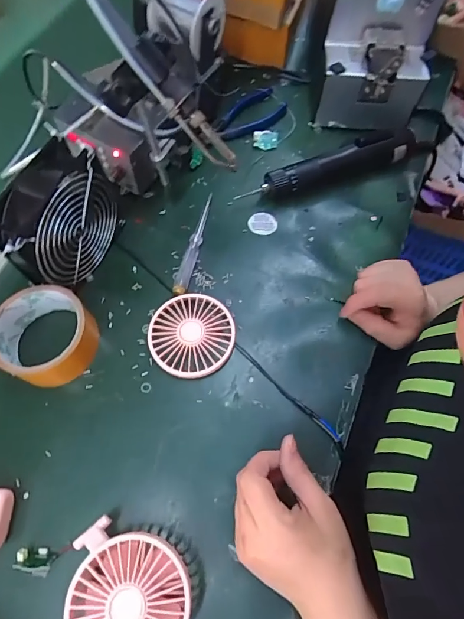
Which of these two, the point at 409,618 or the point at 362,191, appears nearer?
the point at 409,618

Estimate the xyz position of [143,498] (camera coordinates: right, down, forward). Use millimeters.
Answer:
(-79, 170, 345)

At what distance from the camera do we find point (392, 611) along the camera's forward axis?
0.234 m

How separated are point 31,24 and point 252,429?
2.661 feet

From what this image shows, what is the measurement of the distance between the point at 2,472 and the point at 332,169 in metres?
0.477

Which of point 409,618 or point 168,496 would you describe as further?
point 168,496

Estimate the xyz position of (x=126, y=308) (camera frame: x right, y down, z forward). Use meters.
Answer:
(-0.115, -0.001, 0.417)

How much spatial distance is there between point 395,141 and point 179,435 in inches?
16.78

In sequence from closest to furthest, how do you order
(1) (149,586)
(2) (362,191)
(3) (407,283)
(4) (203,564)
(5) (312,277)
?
(1) (149,586) → (4) (203,564) → (3) (407,283) → (5) (312,277) → (2) (362,191)

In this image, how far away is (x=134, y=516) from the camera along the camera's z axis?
0.340 meters

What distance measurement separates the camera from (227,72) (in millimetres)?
550

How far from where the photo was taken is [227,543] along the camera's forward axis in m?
0.330

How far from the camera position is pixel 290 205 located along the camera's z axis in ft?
1.559

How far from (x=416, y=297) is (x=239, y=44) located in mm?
414

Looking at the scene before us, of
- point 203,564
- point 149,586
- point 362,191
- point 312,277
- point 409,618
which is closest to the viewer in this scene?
point 409,618

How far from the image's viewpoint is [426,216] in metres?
0.807

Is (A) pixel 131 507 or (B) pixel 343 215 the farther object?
(B) pixel 343 215

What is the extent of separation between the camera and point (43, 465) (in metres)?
0.351

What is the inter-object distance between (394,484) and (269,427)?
0.131 meters

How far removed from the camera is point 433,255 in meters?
0.933

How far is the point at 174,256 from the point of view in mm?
444

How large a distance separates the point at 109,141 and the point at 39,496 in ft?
1.190

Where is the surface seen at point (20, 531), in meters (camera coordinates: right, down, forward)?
(-0.181, 0.190, 0.329)
